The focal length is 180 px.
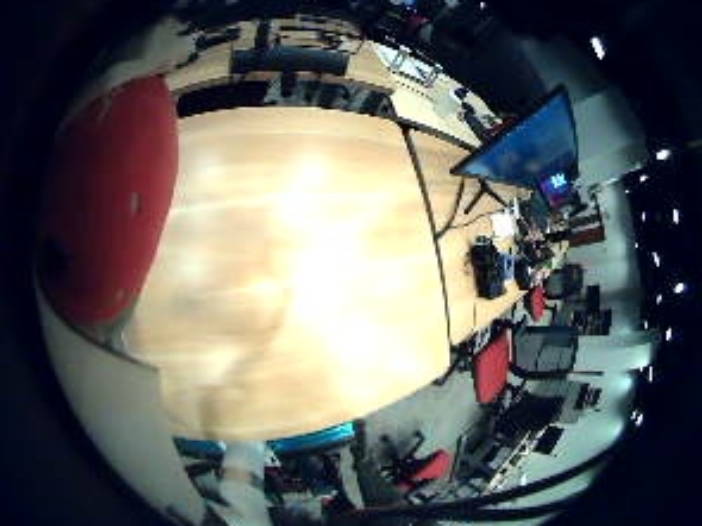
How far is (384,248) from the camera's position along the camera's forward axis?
385mm

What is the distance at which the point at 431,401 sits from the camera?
1.263 m

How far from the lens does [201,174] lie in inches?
10.56

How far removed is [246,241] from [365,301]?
0.835 feet

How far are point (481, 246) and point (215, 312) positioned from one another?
739 millimetres

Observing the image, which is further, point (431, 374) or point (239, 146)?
point (431, 374)

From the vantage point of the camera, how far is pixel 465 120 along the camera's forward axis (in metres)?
0.693

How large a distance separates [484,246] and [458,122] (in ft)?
2.304

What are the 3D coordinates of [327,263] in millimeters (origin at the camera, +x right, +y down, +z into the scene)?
(-46, 1, 342)

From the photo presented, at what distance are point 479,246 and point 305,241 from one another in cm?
55.3

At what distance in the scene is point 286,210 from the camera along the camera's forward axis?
0.325 m

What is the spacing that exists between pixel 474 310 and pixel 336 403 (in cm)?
51.9

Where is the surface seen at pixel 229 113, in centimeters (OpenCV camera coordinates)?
(-30.5, -35.4, 28.7)

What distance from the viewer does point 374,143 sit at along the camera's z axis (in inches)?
16.06

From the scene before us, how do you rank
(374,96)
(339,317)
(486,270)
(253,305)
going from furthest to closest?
(374,96), (486,270), (339,317), (253,305)

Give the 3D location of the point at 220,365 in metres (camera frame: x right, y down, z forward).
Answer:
(-0.240, 0.193, 0.257)

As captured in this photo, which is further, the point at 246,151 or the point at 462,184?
the point at 462,184

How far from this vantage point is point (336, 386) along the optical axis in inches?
12.70

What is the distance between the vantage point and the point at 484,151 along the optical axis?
298 mm

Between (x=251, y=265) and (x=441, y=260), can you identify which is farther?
(x=441, y=260)

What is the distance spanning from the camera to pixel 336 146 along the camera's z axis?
372mm

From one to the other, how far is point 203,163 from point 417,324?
59.6 centimetres

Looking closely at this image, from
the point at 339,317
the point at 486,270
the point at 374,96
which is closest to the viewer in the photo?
the point at 339,317
